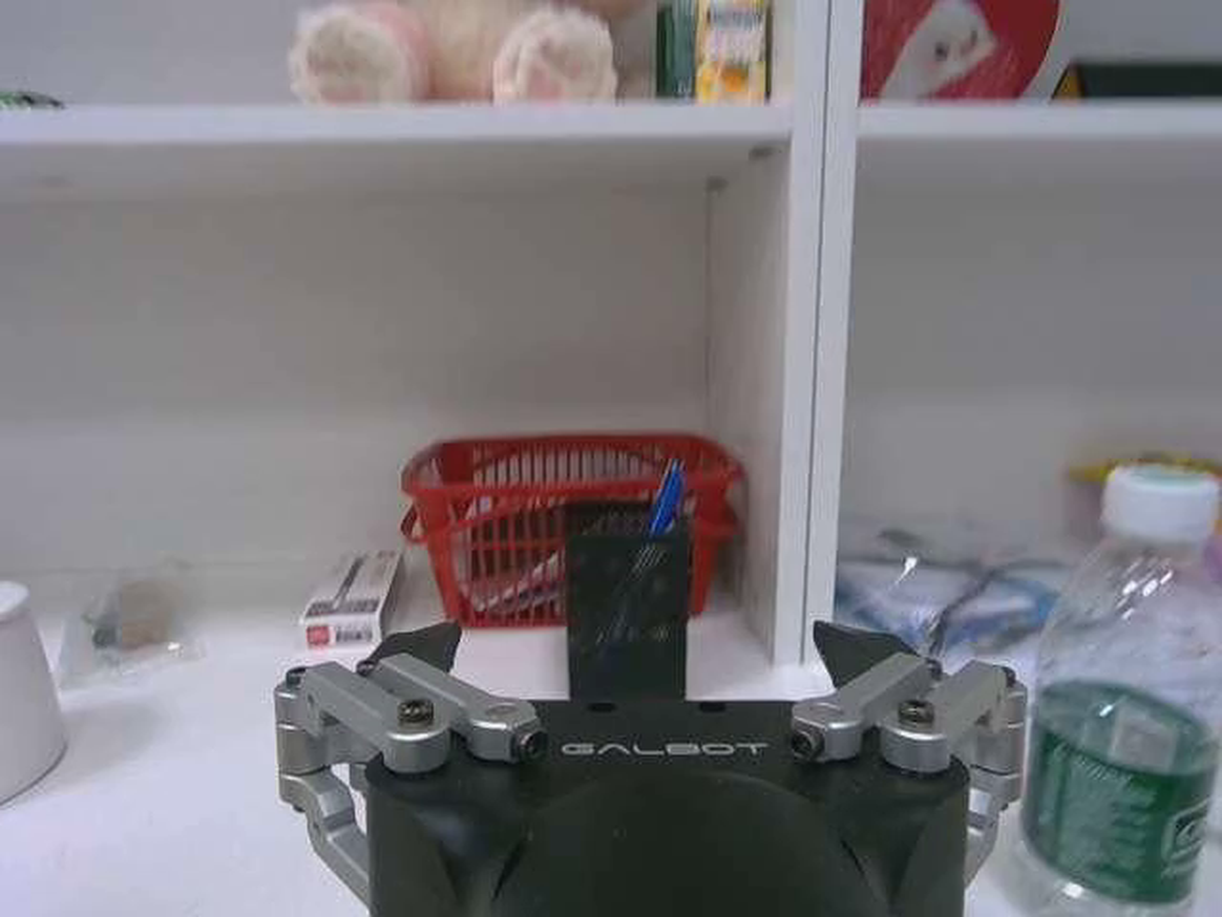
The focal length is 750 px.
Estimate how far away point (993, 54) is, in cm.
56.9
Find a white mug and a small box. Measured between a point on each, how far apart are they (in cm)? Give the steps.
White mug: at (31, 721), depth ≈ 38.6 cm
Small box: at (350, 606), depth ≈ 54.8 cm
Difference in the image plane ≈ 11.6 cm
Depth difference = 54.8 - 38.6 = 16.2 cm
Total distance = sqrt(difference in the image plane^2 + depth difference^2) = sqrt(11.6^2 + 16.2^2) = 19.9 cm
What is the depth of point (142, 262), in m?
0.632
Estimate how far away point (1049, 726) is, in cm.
27.6
